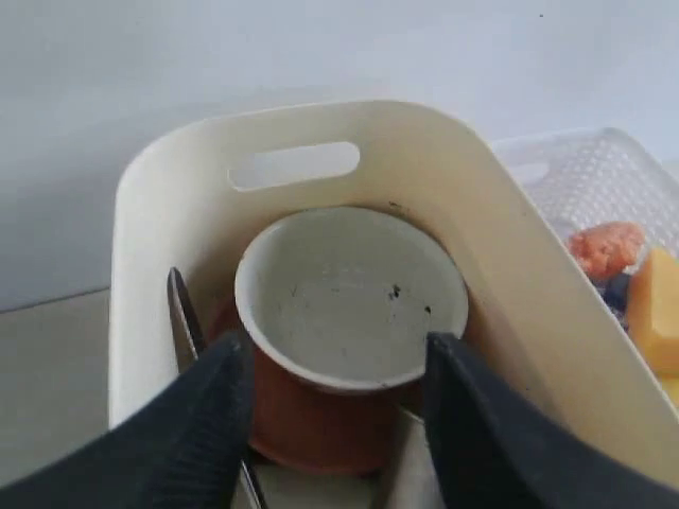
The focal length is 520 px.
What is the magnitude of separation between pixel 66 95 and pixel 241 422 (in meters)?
0.209

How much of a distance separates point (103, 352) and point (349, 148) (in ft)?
0.656

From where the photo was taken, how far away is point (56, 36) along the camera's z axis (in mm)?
231

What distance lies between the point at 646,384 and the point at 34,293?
0.347 metres

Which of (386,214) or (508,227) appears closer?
(508,227)

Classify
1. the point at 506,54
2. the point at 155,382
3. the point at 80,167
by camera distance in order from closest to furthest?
the point at 155,382 → the point at 80,167 → the point at 506,54

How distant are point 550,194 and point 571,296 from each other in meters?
0.207

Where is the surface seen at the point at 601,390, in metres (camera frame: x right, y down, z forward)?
(0.101, 0.061, 0.202)

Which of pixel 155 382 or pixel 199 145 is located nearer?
pixel 155 382

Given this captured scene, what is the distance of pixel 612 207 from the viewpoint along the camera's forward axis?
37.3cm

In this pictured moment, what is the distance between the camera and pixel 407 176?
31.0 centimetres

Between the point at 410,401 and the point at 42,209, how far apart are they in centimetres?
22.7

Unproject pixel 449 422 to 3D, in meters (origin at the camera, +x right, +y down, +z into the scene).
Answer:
(0.021, 0.036, 0.099)

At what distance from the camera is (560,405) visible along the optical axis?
8.77 inches

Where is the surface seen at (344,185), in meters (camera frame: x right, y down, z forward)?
(0.004, -0.028, 0.320)

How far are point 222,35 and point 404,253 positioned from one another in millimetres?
160

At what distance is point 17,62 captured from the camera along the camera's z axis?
0.767 feet

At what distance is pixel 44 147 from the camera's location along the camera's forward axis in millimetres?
268

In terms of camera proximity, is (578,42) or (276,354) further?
(578,42)

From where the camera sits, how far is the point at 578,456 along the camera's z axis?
71 millimetres

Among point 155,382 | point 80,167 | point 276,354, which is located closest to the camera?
point 155,382

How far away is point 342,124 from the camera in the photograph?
0.288 metres

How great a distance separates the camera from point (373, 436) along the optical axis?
266 millimetres
